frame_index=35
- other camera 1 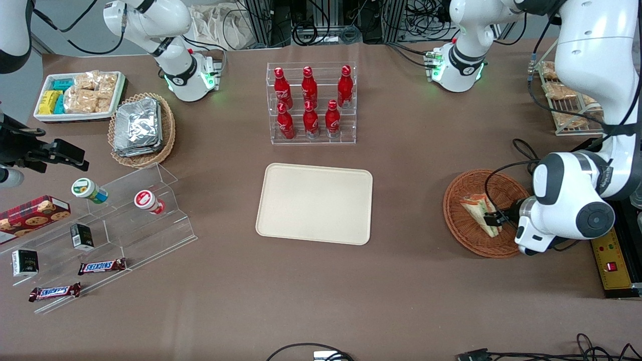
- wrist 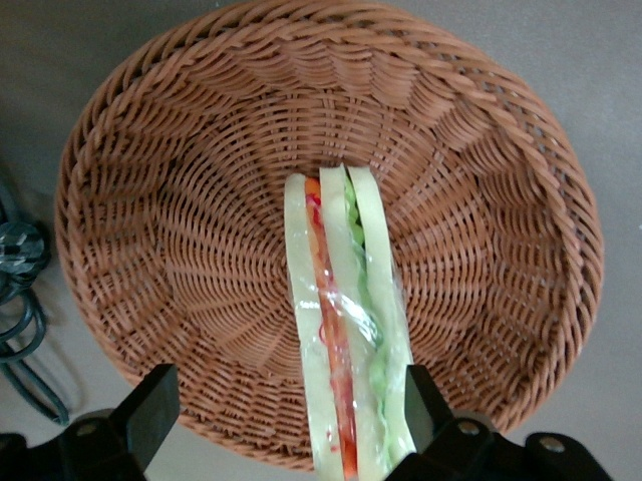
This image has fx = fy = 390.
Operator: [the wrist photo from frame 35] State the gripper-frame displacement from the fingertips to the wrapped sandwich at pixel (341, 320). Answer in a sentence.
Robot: Getting the fingertips onto the wrapped sandwich at pixel (341, 320) requires moving 2.0cm to the right, 1.6cm up and 1.7cm forward.
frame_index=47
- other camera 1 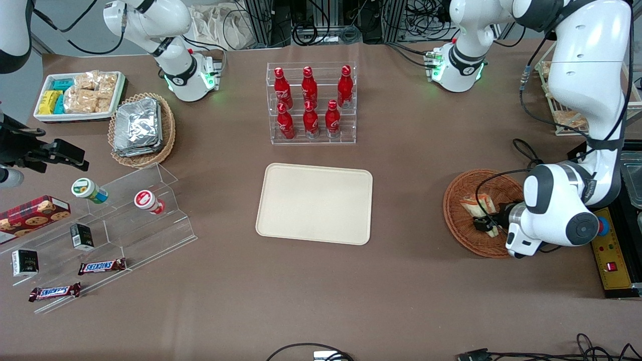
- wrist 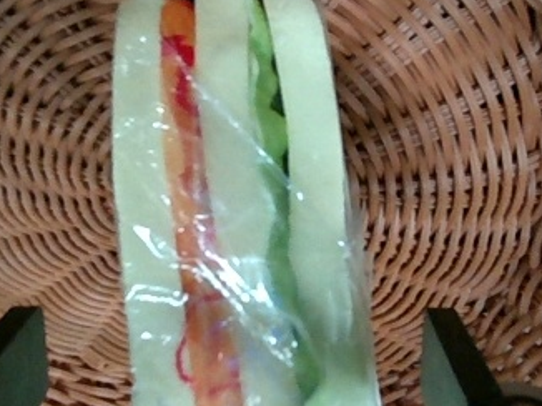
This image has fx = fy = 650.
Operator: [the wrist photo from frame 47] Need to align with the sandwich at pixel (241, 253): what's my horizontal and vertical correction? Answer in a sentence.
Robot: In the wrist camera view, aligning the jaws with the sandwich at pixel (241, 253) takes a move of 0.3cm to the right and 2.7cm up.
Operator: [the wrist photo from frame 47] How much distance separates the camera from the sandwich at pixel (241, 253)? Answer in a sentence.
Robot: From the lens, the sandwich at pixel (241, 253) is about 13.4cm away.
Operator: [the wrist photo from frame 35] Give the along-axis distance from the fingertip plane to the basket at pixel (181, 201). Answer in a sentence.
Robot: Depth-wise, along the approach, the basket at pixel (181, 201) lies in front of the fingers by 9.1cm.
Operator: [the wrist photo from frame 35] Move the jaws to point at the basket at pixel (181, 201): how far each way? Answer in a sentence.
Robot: To point right at the basket at pixel (181, 201), I need to shift 7.6cm to the left and 6.6cm up.
